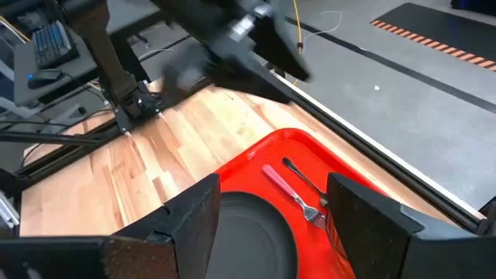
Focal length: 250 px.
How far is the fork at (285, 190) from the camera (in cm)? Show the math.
Real size ≈ 17.2 cm
Endpoints: (262, 168), (324, 226)
Apparent size = √((324 − 262)² + (226 − 168)²) = 85 px
Distance from the camera = focal length × real size / apparent size = 250 × 17.2 / 85 = 50.6 cm
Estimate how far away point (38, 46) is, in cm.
114.3
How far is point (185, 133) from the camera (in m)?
0.695
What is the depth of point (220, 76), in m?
0.234
